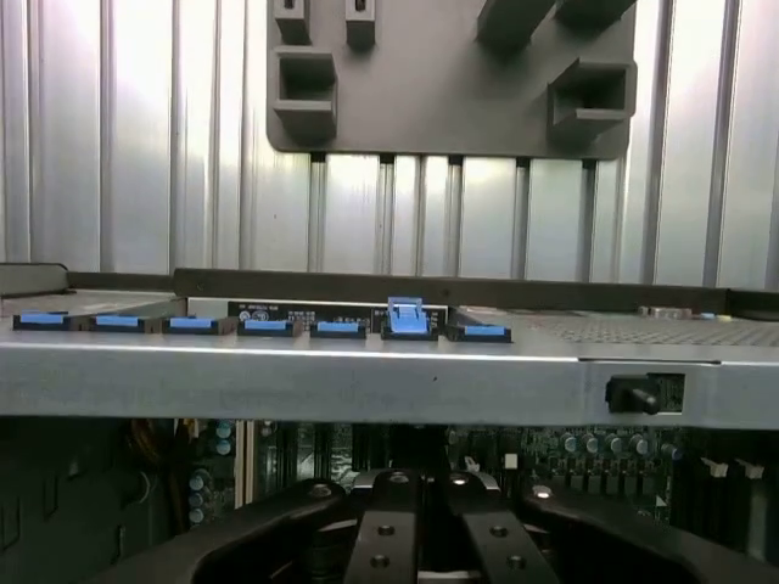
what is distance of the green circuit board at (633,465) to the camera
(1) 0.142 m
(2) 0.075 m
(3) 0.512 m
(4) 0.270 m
4
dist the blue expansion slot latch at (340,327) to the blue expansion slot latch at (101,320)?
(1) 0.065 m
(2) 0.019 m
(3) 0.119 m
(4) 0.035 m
1
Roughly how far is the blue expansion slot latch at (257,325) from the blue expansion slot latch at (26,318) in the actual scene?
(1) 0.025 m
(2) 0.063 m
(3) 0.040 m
2
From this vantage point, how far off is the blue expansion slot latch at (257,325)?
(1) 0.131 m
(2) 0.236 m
1
